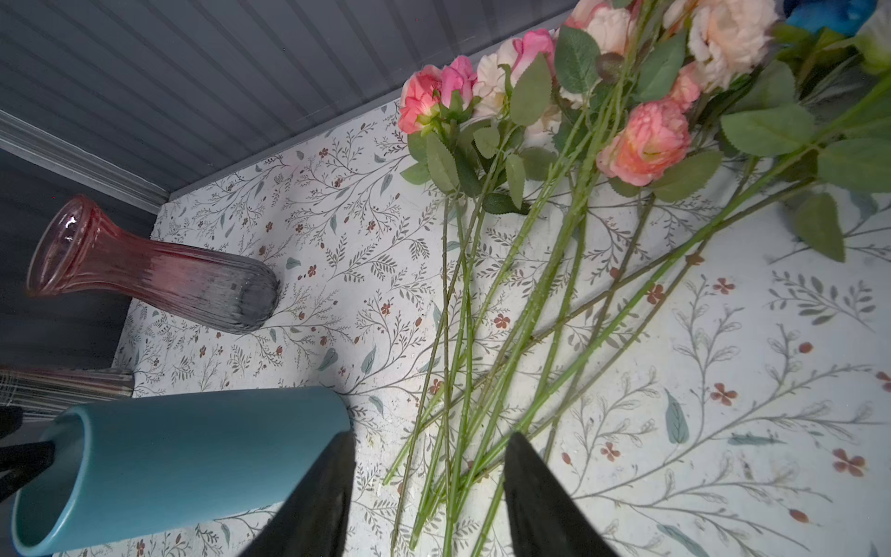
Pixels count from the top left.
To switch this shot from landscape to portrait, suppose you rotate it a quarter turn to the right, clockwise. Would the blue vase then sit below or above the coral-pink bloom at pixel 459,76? above
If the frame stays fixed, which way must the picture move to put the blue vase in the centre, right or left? right
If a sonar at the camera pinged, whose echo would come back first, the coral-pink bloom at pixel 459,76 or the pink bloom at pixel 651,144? the pink bloom
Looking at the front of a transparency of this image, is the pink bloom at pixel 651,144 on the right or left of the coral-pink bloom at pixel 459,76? right
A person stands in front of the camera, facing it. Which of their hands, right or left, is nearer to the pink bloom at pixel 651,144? left
